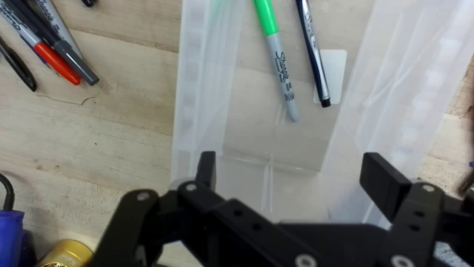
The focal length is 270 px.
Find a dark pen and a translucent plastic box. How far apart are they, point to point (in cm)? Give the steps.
Dark pen: pixel (12, 58), depth ≈ 29.0 cm
Translucent plastic box: pixel (289, 162), depth ≈ 29.5 cm
Difference in the image plane ≈ 31.6 cm
Depth difference = 29.5 - 29.0 = 0.5 cm
Total distance = sqrt(difference in the image plane^2 + depth difference^2) = sqrt(31.6^2 + 0.5^2) = 31.6 cm
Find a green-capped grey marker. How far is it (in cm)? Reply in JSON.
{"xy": [267, 17], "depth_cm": 23.3}
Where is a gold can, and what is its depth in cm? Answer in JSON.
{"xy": [69, 254], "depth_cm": 37.6}
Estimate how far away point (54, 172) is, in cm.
35.1
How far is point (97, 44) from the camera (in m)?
0.279
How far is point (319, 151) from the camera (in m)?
0.286
